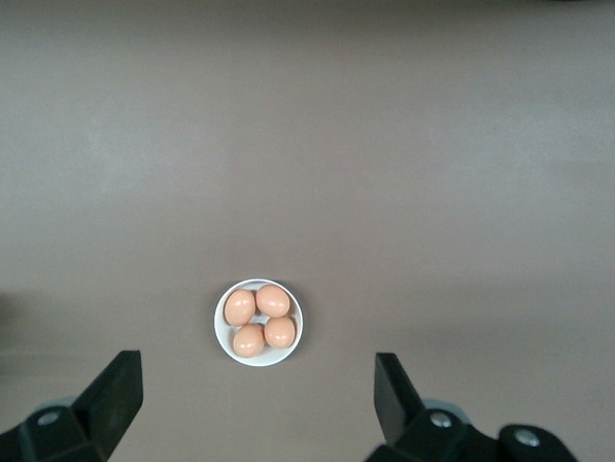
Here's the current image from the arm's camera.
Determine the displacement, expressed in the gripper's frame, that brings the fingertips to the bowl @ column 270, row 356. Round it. left by 0.01 m, then down by 0.17 m, then forward by 0.36 m
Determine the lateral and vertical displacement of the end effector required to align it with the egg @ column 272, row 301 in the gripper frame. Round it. left by 0.01 m, then down by 0.09 m
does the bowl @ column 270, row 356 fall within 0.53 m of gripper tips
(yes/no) yes
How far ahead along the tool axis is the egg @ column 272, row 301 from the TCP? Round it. 0.35 m
